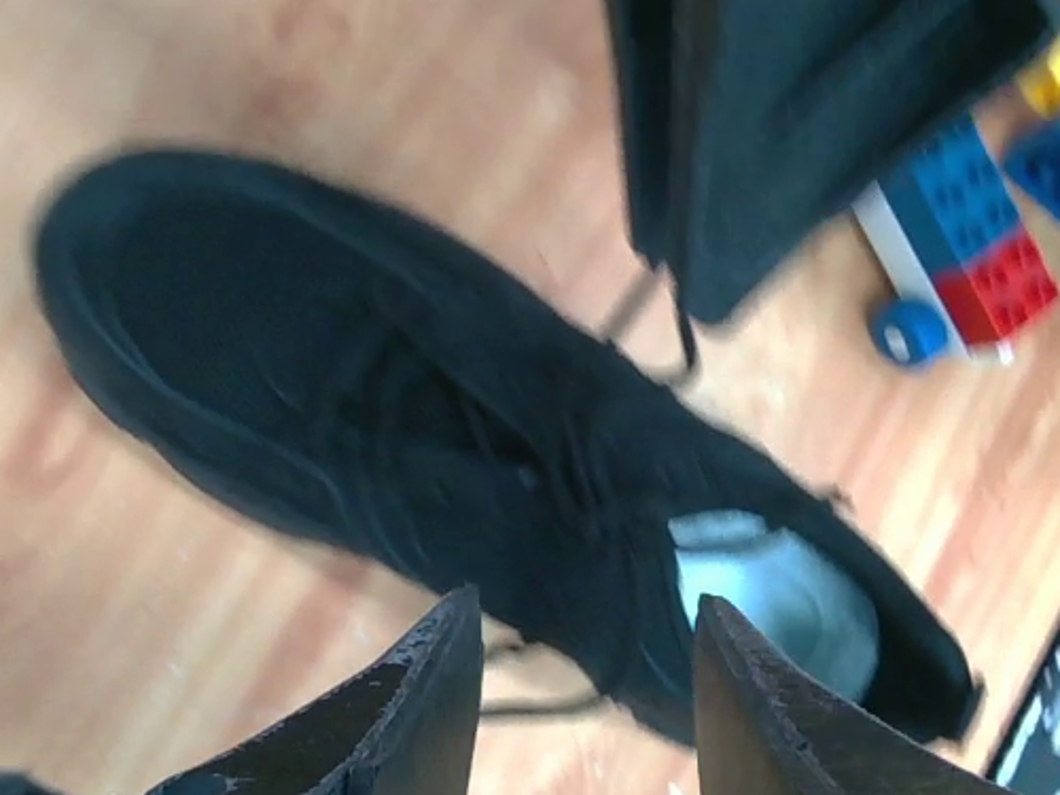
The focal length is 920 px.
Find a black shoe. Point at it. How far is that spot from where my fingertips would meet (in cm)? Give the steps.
Where the fingertips would meet: pixel (586, 610), depth ~ 14.9 cm
Black shoe: pixel (325, 357), depth ~ 22.4 cm
Ahead = object depth - fingertip depth = 22.4 - 14.9 = 7.5 cm
Right of the fingertips ~ -6.4 cm
Down from the fingertips ~ -5.3 cm
Straight-line distance = sqrt(ahead**2 + right**2 + down**2) = sqrt(7.5**2 + (-6.4)**2 + (-5.3)**2) = 11.2 cm
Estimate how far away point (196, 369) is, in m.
0.222
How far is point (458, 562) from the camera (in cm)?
23.3
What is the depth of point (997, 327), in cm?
32.0
